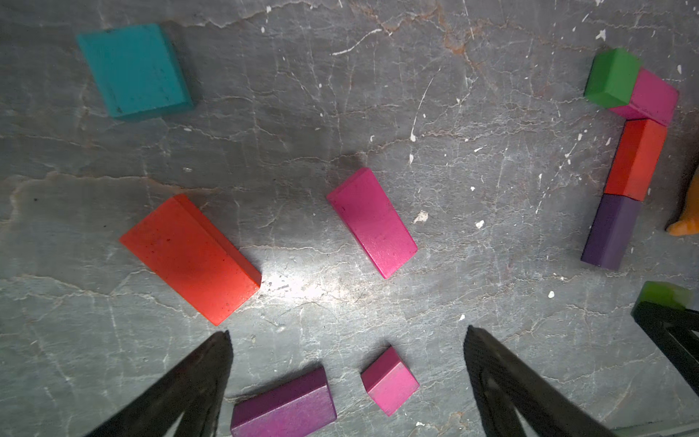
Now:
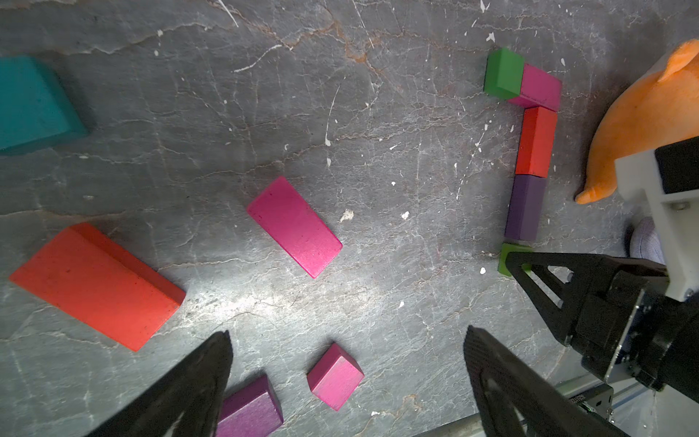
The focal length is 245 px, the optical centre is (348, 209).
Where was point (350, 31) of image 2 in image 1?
[452, 19]
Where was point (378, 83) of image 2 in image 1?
[472, 78]
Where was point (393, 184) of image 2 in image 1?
[472, 189]
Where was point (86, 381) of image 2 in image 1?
[166, 345]
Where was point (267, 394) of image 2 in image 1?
[325, 388]
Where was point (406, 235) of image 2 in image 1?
[477, 246]
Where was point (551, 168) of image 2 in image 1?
[646, 191]
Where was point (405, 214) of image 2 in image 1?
[480, 223]
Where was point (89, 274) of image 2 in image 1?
[185, 245]
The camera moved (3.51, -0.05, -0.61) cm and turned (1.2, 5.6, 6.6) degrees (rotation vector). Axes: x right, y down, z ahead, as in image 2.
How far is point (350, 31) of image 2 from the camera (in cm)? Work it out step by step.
In image 1: (452, 19)
Lens distortion: small, but non-square pixels can throw off triangulation
Depth ≈ 16.6 cm
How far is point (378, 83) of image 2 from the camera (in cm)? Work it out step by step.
In image 1: (472, 78)
Lens distortion: small, but non-square pixels can throw off triangulation
Depth ≈ 17.8 cm
